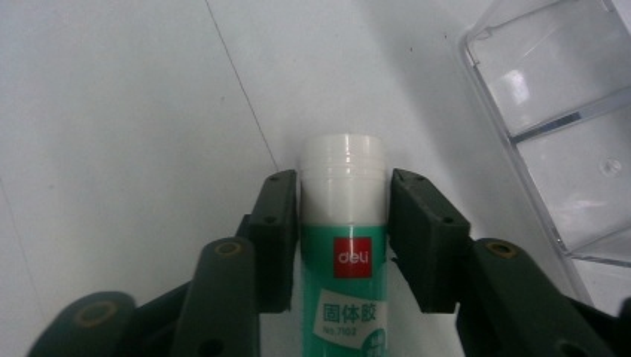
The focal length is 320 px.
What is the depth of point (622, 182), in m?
0.108
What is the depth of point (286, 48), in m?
0.116
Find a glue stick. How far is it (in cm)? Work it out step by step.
Position in the image: (343, 246)
Edges: (301, 245), (384, 245)
Size in the image = 384 - 301 = 83 px
Real size ≈ 2.0 cm
Distance = focal length × real size / size in the image = 320 × 2.0 / 83 = 7.7 cm
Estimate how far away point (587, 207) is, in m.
0.107
